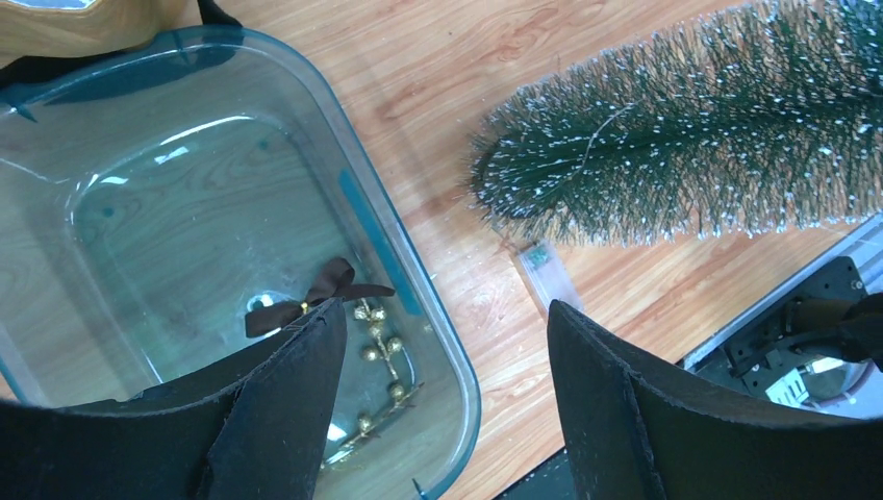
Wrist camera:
Is the gripper's horizontal pixel coordinate smaller or larger than the gold ball seen at (394,344)'s, when x is measured from the left edge of the camera image?
larger
If the photo were rotated 180 degrees, which side would the brown ribbon bow seen at (274,317) end up on, left or right?
right
If the gripper is at the image centre, which way, right or left, must it move in the image to reach the brown ribbon bow seen at (274,317)?
left
